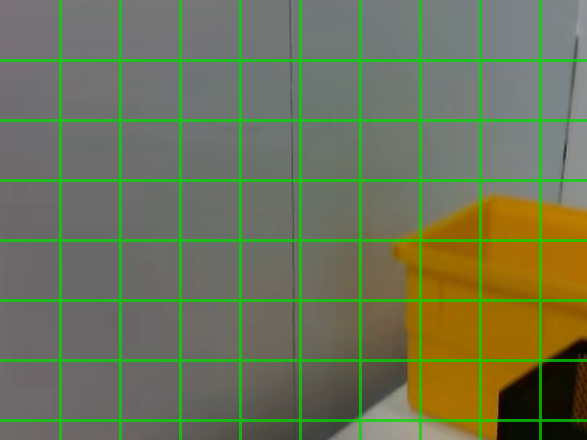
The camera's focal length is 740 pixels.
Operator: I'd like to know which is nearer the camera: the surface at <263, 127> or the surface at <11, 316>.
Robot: the surface at <11, 316>
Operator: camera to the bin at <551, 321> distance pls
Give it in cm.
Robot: 40.8 cm
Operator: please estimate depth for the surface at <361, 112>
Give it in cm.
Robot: 49.5 cm
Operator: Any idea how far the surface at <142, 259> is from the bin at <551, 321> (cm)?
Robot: 22.3 cm
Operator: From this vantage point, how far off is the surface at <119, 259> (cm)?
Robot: 38.0 cm
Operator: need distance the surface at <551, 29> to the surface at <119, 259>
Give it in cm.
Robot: 47.8 cm
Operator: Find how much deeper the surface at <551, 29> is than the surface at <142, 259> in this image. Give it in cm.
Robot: 28.6 cm
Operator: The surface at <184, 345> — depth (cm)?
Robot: 42.4 cm
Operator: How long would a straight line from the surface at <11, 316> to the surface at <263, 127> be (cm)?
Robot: 17.5 cm
